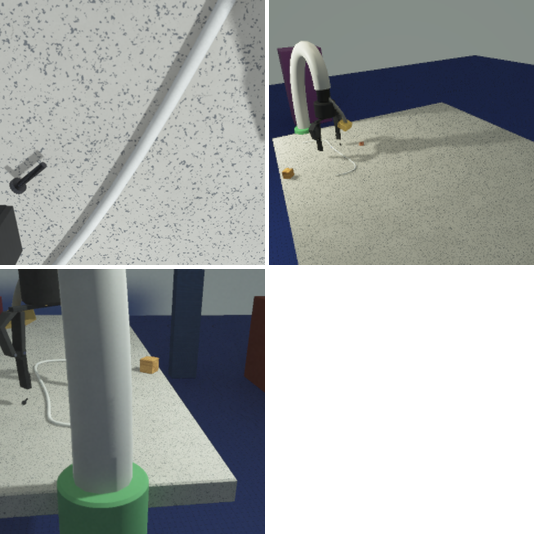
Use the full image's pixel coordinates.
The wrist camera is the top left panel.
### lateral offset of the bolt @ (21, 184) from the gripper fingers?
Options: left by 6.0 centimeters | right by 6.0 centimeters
left by 6.0 centimeters

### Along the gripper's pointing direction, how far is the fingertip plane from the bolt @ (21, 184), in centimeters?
2.2 centimeters.

